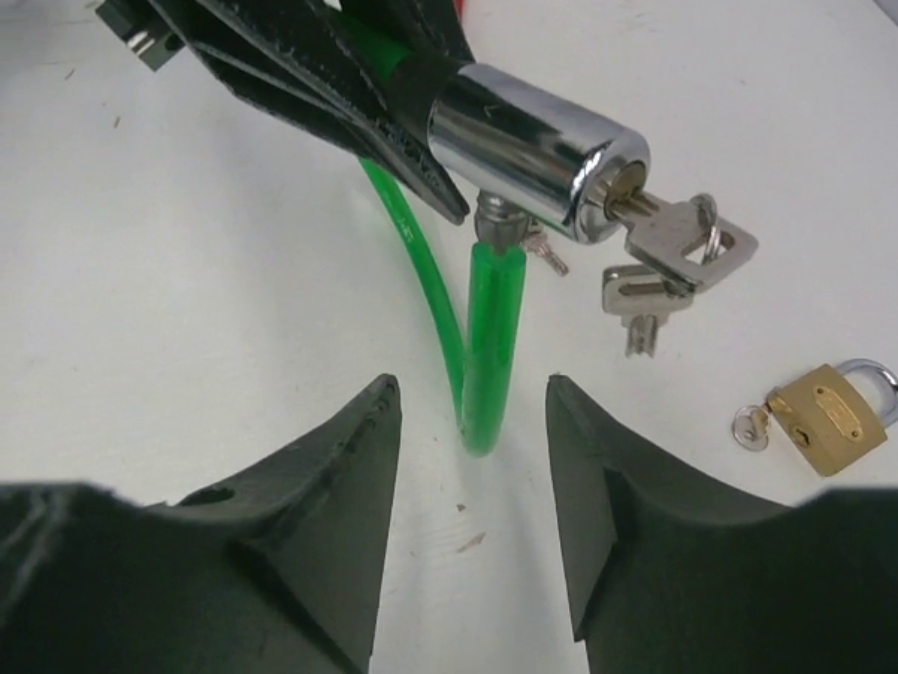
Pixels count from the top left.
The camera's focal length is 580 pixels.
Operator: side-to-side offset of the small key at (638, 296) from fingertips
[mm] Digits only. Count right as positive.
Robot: +31
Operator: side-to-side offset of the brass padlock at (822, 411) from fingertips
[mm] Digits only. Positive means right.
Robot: +177
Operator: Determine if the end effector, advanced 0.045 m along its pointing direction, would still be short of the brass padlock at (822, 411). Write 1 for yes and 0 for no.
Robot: 1
